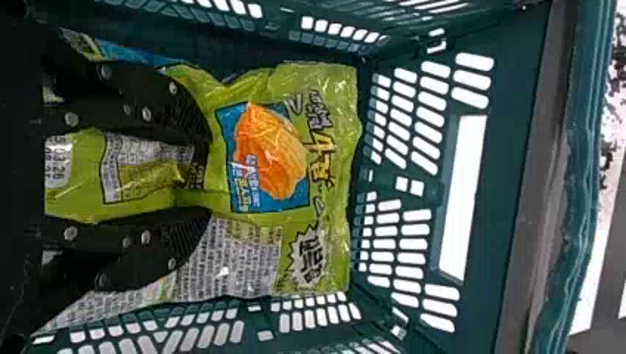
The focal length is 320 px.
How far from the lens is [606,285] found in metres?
2.024

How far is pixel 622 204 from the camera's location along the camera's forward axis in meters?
1.953

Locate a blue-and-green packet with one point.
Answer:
(133,52)

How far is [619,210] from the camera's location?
194.9cm

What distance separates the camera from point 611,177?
1862mm

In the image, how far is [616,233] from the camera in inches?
77.80

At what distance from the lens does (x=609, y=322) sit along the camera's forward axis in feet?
6.931

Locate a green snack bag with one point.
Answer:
(332, 133)

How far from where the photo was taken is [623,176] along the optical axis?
6.252 feet
